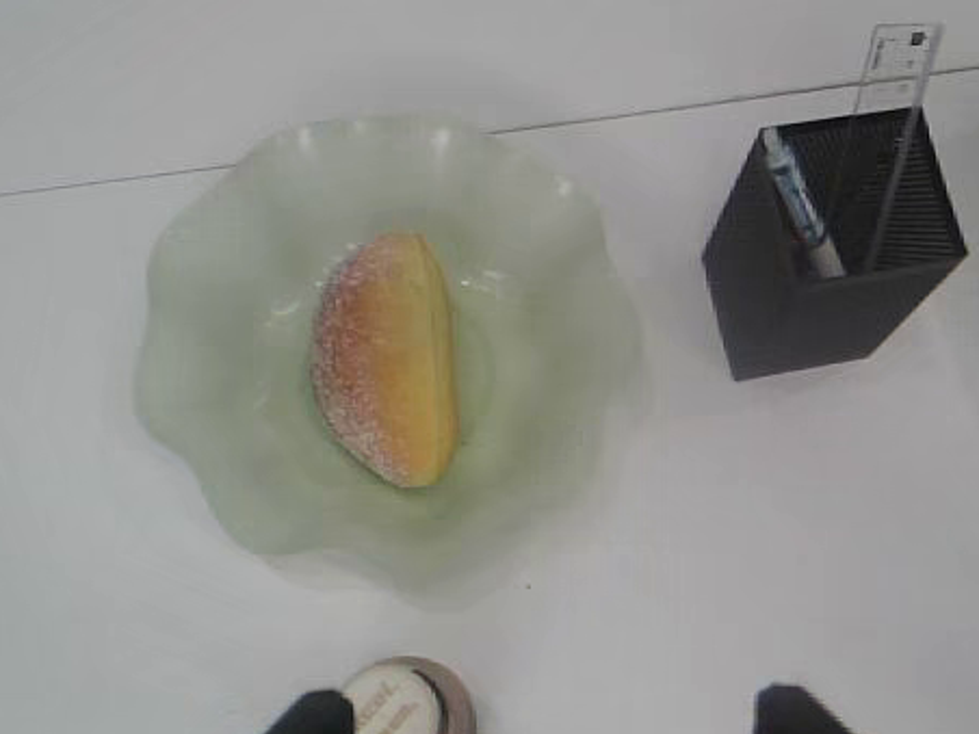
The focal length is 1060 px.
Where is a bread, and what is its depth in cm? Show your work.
Location: (395, 358)
Endpoints: (374, 240), (390, 486)
Span in the image = sqrt((390 - 374)^2 + (486 - 240)^2) = 247 px
Real span ≈ 11.1 cm
Depth = focal length * real span / span in the image = 1060 * 11.1 / 247 = 47.6 cm
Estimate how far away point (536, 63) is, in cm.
57.5
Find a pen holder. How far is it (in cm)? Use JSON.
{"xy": [824, 304], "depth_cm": 44.7}
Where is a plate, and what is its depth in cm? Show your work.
Location: (217, 434)
Endpoints: (203, 490), (584, 190)
Span in the image = sqrt((584 - 203)^2 + (490 - 190)^2) = 485 px
Real span ≈ 21.9 cm
Depth = focal length * real span / span in the image = 1060 * 21.9 / 485 = 47.9 cm
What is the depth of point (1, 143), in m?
0.545
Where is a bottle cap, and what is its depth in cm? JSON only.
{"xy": [406, 726], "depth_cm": 31.4}
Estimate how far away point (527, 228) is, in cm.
50.9
